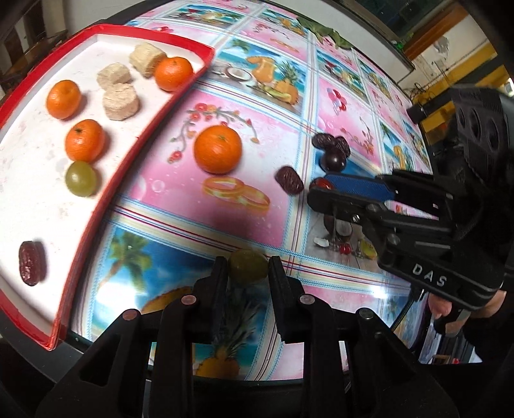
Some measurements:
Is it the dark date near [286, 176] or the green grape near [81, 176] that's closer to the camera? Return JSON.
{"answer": "green grape"}

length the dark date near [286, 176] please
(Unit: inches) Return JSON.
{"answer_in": 1.0}

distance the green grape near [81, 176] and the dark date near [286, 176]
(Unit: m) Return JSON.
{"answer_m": 0.156}

